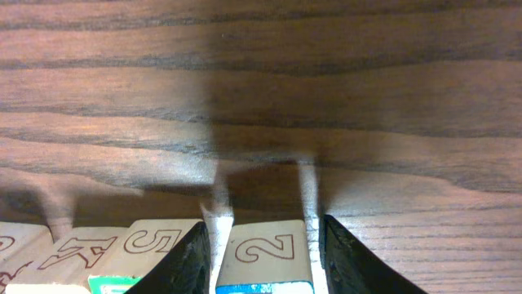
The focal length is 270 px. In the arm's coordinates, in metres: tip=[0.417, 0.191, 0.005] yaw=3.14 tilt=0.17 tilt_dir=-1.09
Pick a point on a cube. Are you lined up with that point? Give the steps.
Cube: pixel (265, 266)
Spot straight below the gripper: (257, 243)
Offset right in the picture ≈ 0.003 m
Offset up in the picture ≈ 0.000 m
Picture right, in the arm's axes = (cos(yaw), sin(yaw)) = (cos(3.14), sin(3.14)) = (-1.000, 0.002)
Picture up, in the arm's axes = (-sin(yaw), cos(yaw)) = (-0.002, -1.000)
Move = offset right × picture right + offset up × picture up = 0.003 × (-1.000, 0.002) + 0.000 × (-0.002, -1.000) = (-0.003, 0.000) m
New position = tip + move = (0.417, 0.191) + (-0.003, 0.000) = (0.414, 0.191) m
Length of the move = √((-0.003)² + 0.000²) = 0.003 m
Lined up (within 0.02 m)? 0.003 < 0.02, so yes
